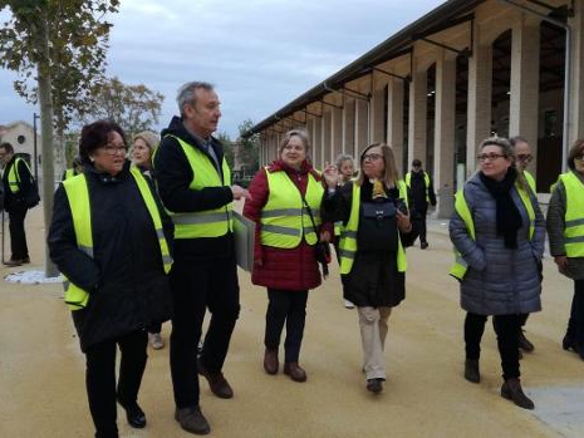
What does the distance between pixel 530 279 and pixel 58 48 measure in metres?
7.22

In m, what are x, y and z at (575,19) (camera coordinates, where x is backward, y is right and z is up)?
(-14.47, 6.21, 4.38)

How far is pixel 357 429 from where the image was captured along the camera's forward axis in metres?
3.88

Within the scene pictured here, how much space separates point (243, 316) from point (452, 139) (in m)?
15.6

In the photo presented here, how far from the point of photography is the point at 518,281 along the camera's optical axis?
4.46m

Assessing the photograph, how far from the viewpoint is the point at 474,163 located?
18.9 metres

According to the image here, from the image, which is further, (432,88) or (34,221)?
(432,88)

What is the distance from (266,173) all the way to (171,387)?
5.55ft

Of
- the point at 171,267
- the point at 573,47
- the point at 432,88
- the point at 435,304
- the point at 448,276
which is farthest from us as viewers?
the point at 432,88

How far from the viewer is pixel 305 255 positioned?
4.75 m

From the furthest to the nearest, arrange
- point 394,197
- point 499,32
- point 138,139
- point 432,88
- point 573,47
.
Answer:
1. point 432,88
2. point 499,32
3. point 573,47
4. point 138,139
5. point 394,197

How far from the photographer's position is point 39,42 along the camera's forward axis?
869 cm

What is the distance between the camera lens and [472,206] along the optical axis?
4.53 m

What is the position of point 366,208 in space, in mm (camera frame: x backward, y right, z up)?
(-4604, 525, 71)

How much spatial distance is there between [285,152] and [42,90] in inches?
214

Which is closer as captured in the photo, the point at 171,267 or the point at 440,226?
the point at 171,267

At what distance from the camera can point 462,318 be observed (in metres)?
6.88

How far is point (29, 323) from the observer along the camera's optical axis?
6369 mm

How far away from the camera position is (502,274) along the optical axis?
14.6 feet

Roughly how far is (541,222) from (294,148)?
183cm

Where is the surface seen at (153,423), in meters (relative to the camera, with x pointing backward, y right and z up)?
(-3.89, -0.85, -1.25)

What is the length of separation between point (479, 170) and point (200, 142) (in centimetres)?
208

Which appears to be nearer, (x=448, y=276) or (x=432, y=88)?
(x=448, y=276)
